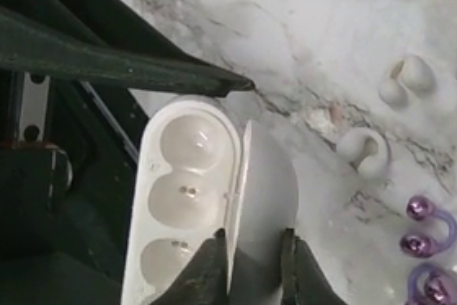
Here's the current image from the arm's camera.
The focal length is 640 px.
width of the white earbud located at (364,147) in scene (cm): 2.7
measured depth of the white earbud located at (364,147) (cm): 33.3
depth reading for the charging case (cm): 15.6
